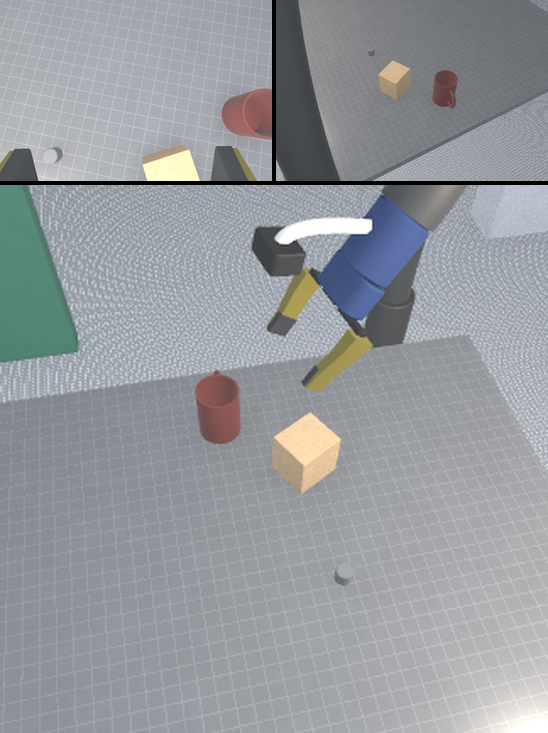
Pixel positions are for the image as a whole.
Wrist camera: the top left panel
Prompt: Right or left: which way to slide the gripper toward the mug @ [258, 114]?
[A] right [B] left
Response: A

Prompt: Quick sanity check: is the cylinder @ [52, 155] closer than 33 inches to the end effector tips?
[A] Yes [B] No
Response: A

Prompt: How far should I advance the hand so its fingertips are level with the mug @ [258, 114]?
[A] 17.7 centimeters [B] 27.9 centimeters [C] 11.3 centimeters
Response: B

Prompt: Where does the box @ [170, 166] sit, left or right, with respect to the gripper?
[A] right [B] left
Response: A

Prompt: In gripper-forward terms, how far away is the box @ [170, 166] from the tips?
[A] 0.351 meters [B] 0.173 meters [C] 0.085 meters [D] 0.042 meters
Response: B

